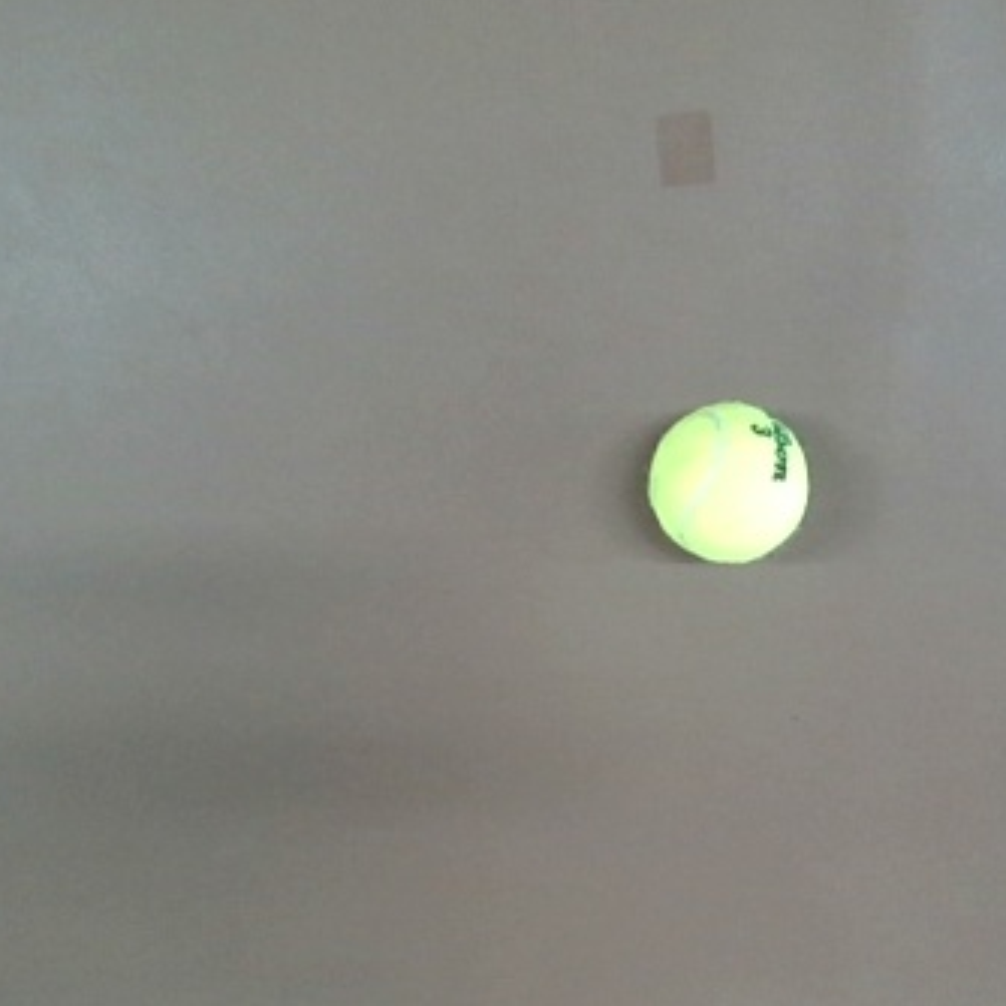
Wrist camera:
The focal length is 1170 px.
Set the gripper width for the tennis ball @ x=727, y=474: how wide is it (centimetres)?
6.6 cm
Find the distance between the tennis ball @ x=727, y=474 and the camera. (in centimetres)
48.0 cm
